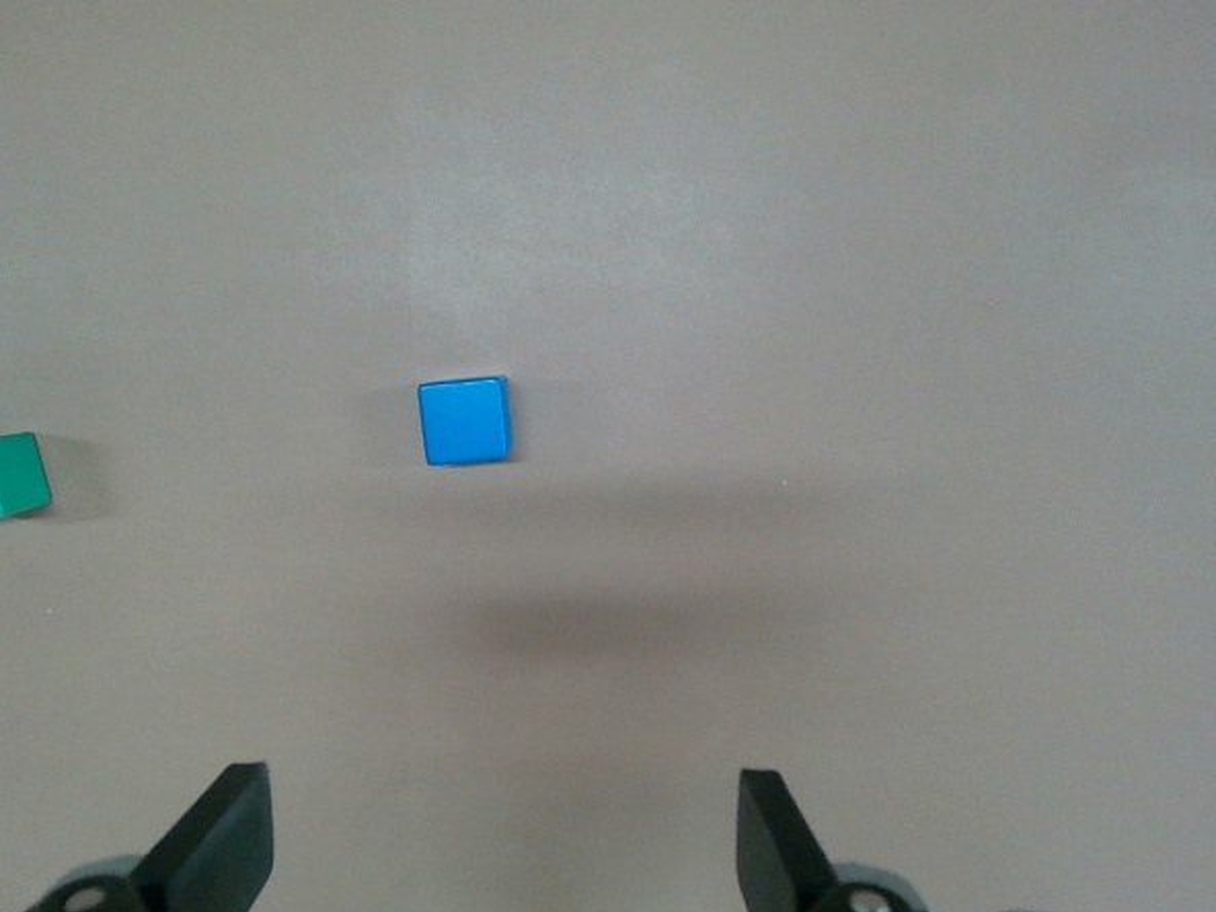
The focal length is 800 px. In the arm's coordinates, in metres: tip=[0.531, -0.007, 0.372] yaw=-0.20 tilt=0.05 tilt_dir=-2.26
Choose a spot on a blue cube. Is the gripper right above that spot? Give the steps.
Blue cube: pixel (465, 411)
Going straight down, the gripper lands at: (555, 495)
Offset right in the picture: about -0.052 m
Offset up in the picture: about 0.059 m
Picture right, in the arm's axes = (cos(yaw), sin(yaw)) = (cos(-0.20), sin(-0.20)) = (0.980, -0.199)
Picture up, in the arm's axes = (-sin(yaw), cos(yaw)) = (0.199, 0.980)
Move = offset right * picture right + offset up * picture up = -0.052 * (0.980, -0.199) + 0.059 * (0.199, 0.980) = (-0.039, 0.068) m
New position = tip + move = (0.531, -0.007) + (-0.039, 0.068) = (0.492, 0.061) m
Length of the move = sqrt((-0.039)^2 + 0.068^2) = 0.078 m
Lined up (within 0.02 m)? 0.078 >= 0.02, so no
